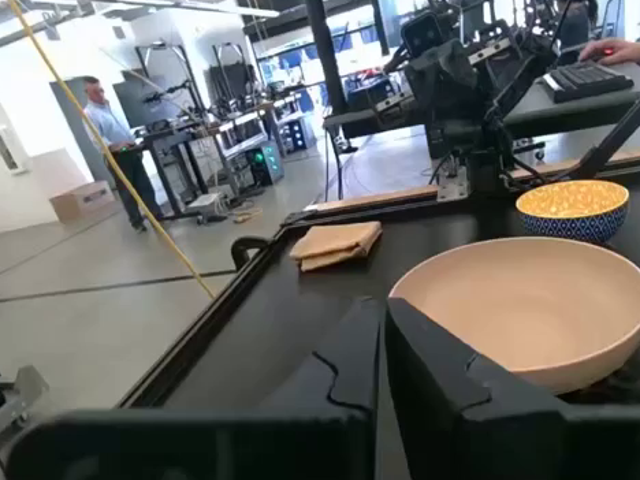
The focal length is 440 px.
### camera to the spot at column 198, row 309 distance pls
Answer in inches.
Estimated at 106.3 in.

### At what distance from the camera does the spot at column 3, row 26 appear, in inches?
Somewhere near 207.1 in.

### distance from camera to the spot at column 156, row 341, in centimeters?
It's 247.8 cm away.

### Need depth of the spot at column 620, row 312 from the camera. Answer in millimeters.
Its depth is about 334 mm.

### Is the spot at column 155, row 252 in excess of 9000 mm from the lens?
no

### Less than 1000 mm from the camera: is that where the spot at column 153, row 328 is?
no

